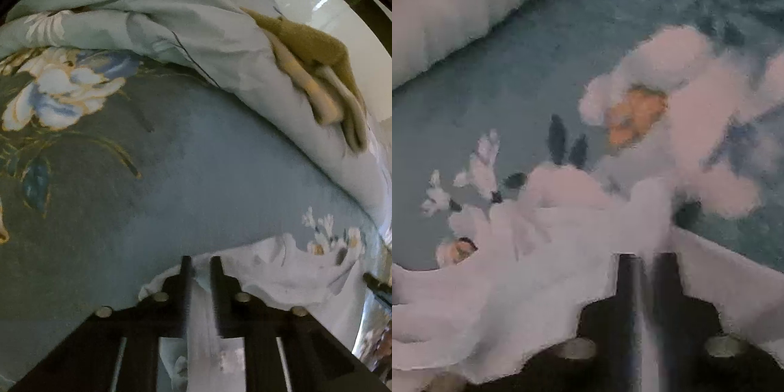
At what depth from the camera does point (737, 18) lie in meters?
0.13

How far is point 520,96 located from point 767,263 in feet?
0.47

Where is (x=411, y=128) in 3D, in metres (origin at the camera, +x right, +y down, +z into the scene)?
(-0.131, -0.047, 0.287)

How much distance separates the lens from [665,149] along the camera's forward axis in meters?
0.15

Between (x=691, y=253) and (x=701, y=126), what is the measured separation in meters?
0.04

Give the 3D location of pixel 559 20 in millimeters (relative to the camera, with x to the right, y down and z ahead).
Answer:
(-16, -87, 198)

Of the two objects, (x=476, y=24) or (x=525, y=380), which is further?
(x=476, y=24)

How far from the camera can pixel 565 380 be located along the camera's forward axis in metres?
0.08

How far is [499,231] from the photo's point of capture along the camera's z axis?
199 millimetres

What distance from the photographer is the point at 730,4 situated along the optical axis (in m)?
0.14

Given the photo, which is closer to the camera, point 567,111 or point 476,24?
point 567,111

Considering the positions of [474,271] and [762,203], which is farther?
[474,271]

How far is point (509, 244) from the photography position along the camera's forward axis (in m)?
0.19

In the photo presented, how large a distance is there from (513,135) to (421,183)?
0.10 meters

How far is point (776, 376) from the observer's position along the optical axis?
0.233 ft

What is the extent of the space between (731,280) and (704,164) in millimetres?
42

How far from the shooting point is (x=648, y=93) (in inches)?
6.16

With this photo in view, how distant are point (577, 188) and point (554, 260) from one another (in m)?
0.03

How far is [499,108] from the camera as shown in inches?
8.59

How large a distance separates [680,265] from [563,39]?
0.13m

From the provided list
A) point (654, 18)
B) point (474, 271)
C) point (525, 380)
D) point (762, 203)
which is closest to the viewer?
point (525, 380)

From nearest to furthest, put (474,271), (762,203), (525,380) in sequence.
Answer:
1. (525,380)
2. (762,203)
3. (474,271)

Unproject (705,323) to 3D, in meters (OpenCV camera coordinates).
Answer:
(0.026, 0.030, 0.092)
